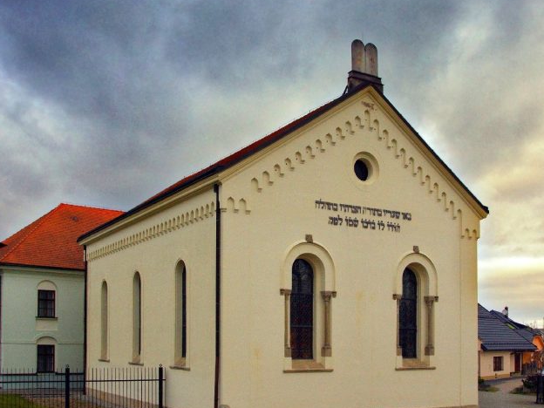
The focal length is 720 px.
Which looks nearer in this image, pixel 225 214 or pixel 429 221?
pixel 225 214

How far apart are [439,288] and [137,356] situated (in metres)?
9.64

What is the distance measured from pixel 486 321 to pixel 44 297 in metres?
30.5

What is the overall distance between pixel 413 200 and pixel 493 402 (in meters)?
10.8

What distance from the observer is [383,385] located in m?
18.9

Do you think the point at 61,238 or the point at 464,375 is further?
the point at 61,238

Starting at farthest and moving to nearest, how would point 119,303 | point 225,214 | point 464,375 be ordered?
1. point 119,303
2. point 464,375
3. point 225,214

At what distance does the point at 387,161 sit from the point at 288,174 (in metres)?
3.40

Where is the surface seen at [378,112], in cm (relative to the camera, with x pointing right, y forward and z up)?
(298, 1986, 256)

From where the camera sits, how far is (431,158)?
67.9 ft

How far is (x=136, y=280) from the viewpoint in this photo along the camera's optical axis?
75.9 feet

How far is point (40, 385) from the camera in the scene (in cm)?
3374

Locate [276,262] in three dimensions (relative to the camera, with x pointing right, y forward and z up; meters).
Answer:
(0.12, 17.71, -1.45)

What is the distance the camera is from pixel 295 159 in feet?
60.0

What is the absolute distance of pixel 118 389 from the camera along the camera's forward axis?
23632 mm

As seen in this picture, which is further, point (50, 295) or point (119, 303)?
point (50, 295)

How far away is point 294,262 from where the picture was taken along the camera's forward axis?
1829cm

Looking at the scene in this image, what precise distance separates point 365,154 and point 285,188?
2.89 m

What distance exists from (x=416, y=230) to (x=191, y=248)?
6405 mm

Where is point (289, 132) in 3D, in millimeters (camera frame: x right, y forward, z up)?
(433, 18052, 1787)

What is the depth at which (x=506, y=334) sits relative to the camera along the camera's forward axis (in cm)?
5107

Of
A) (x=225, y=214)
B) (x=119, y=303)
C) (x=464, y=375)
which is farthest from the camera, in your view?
(x=119, y=303)

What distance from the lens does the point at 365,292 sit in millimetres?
18976
